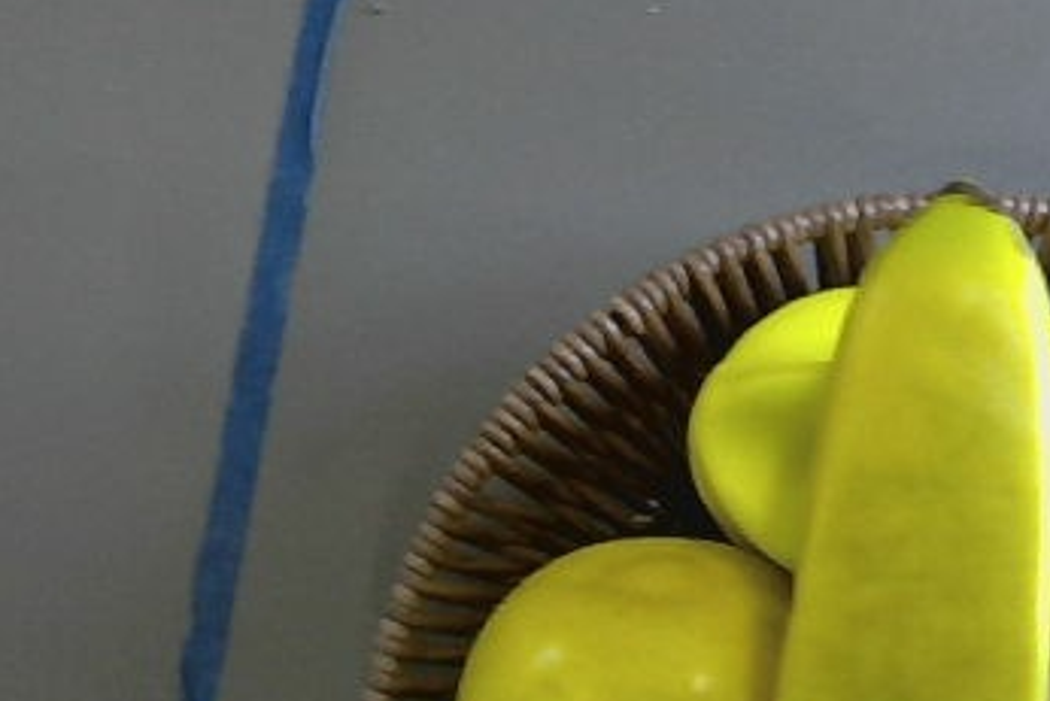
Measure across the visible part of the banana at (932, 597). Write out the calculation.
True size ≈ 3.6 cm
Edge pixels: (795, 583), (1049, 610)
Size in pixels = √((1049 - 795)² + (610 - 583)²) = 255 px
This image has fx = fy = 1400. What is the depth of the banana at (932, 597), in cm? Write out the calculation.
Distance from the camera = focal length · true size / size in pixels = 1400 · 3.6 / 255 = 19.8 cm
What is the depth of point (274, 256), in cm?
32.3
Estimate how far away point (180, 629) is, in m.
0.314
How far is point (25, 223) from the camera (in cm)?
32.7
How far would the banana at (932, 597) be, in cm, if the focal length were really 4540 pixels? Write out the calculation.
Distance from the camera = focal length · true size / size in pixels = 4540 · 3.6 / 255 = 64.1 cm
